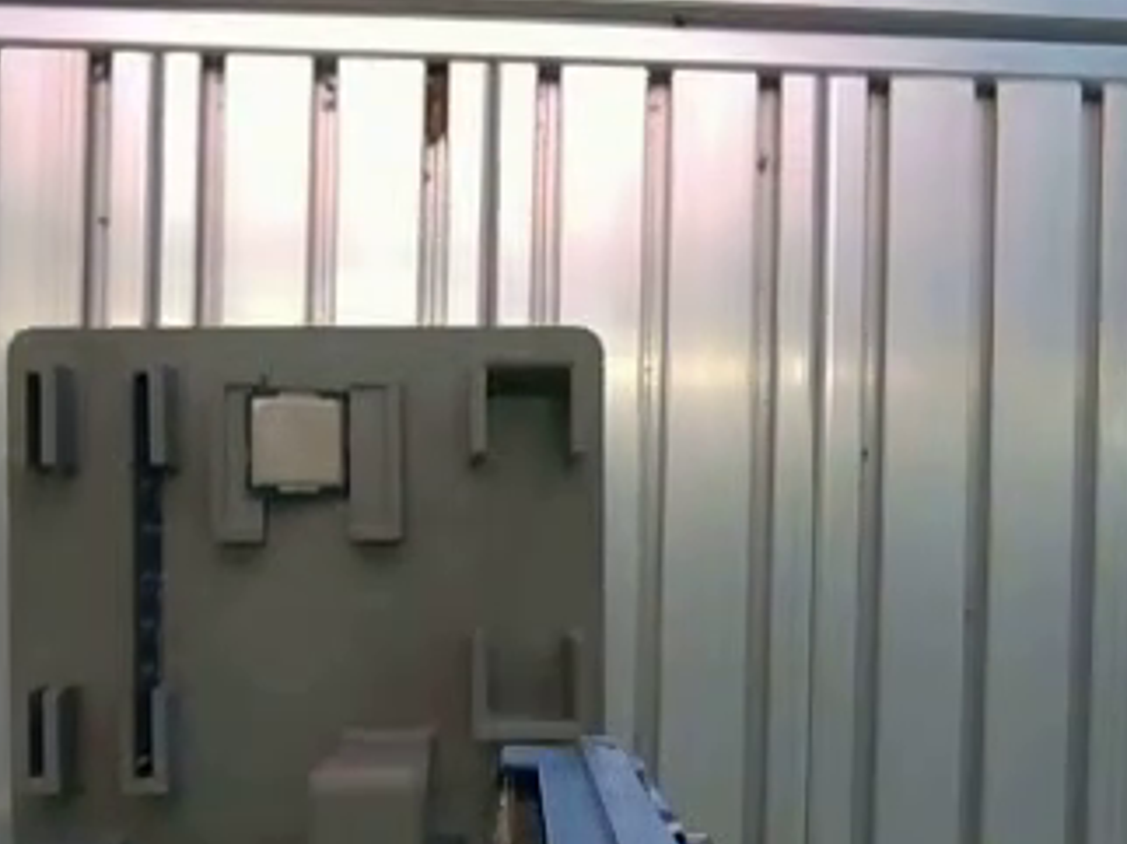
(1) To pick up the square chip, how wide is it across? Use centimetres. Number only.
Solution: 3.2
